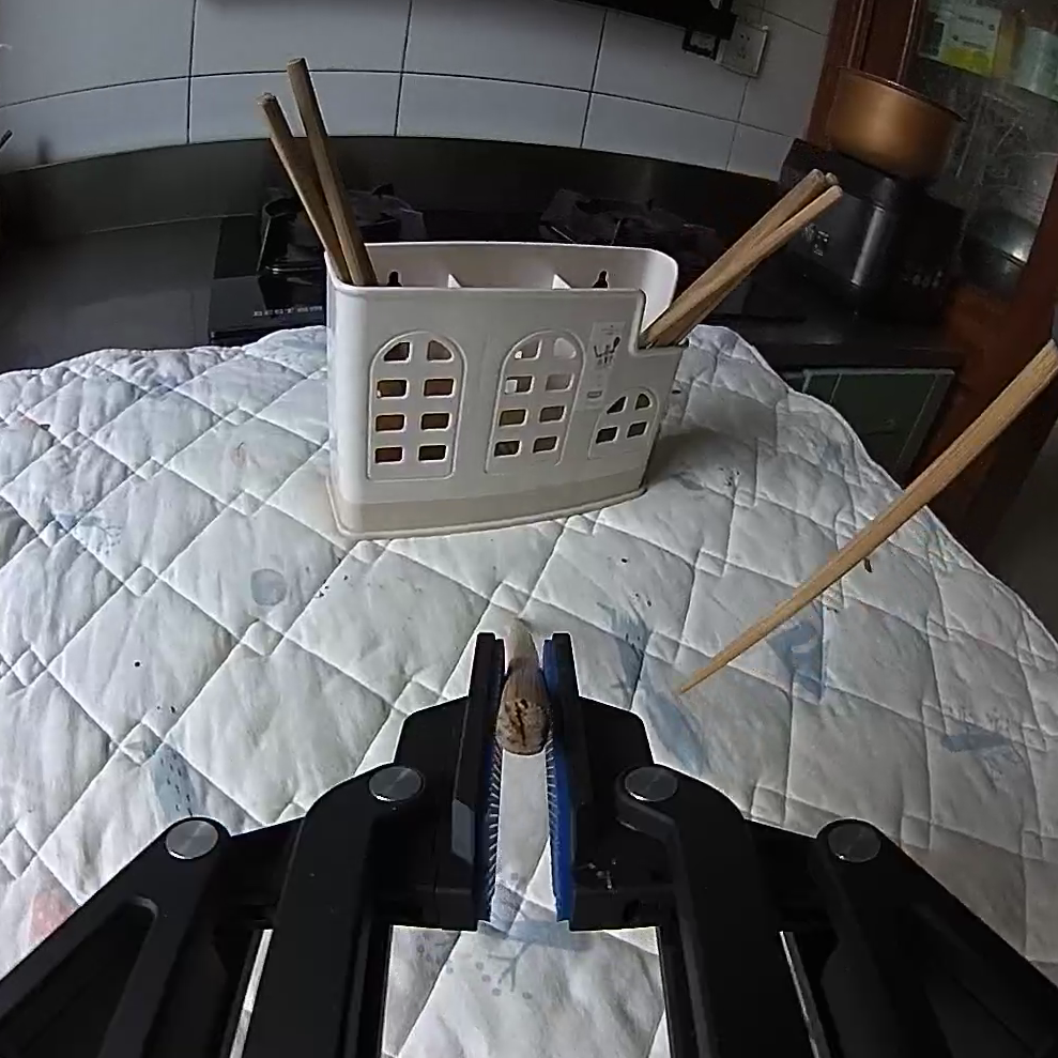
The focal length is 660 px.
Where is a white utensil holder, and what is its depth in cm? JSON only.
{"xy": [492, 391], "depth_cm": 32.0}
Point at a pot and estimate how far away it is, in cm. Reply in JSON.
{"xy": [884, 125], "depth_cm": 78.7}
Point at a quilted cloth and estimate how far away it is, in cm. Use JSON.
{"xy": [129, 623], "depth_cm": 27.6}
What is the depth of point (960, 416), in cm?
99.1
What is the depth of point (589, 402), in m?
0.350
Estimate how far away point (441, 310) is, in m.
0.283
